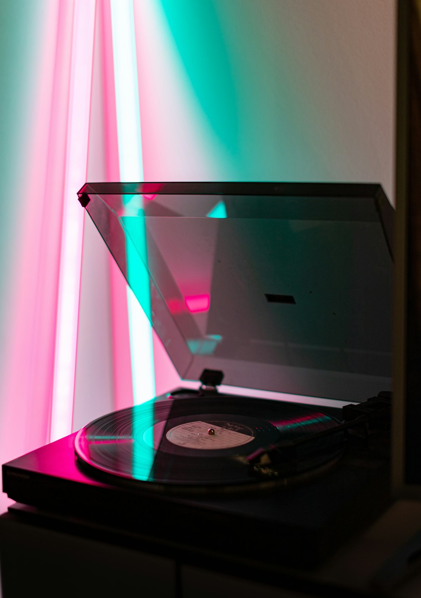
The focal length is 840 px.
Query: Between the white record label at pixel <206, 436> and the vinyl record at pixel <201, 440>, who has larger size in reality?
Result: the vinyl record
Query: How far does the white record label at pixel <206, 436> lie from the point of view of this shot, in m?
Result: 0.965 m
